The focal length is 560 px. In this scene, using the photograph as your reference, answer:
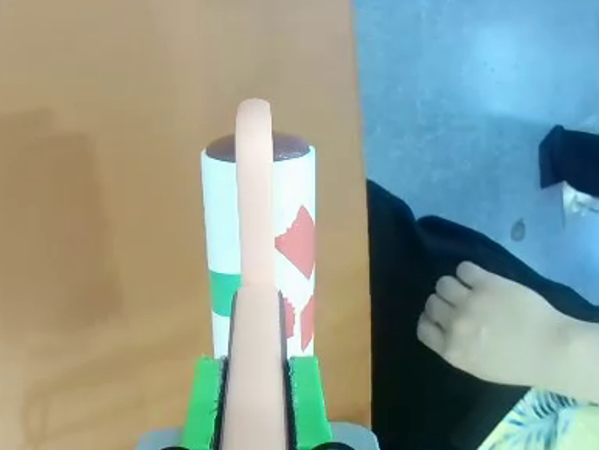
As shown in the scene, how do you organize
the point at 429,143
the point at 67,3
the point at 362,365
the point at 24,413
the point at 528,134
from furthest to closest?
the point at 528,134, the point at 429,143, the point at 362,365, the point at 24,413, the point at 67,3

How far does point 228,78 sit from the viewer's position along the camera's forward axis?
0.32 m

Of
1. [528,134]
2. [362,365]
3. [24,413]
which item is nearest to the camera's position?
[24,413]

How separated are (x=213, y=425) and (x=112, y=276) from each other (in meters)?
0.21

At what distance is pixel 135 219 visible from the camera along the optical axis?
0.31 meters

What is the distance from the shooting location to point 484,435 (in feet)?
1.57

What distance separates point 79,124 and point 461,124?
1.47 m

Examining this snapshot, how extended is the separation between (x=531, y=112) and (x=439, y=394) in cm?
150.3

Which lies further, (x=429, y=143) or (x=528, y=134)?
(x=528, y=134)

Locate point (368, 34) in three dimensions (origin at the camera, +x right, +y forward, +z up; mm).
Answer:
(178, 1353, 474)

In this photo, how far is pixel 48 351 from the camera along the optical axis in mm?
298

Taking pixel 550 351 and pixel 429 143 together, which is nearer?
pixel 550 351

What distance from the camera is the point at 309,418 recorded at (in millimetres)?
122

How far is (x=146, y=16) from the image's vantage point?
11.09 inches

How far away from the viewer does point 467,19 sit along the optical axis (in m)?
1.51

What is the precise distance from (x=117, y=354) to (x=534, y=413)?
0.37m

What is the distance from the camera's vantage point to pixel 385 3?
135.6 cm

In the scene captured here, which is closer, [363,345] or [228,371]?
[228,371]

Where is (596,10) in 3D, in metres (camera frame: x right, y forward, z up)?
(1.160, 1.864, 0.827)

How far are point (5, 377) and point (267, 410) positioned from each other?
236mm

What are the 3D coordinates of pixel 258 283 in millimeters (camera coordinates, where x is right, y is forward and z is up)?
(-11, 154, -16)

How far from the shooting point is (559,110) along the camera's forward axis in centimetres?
185.4

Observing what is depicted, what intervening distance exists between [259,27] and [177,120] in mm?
74
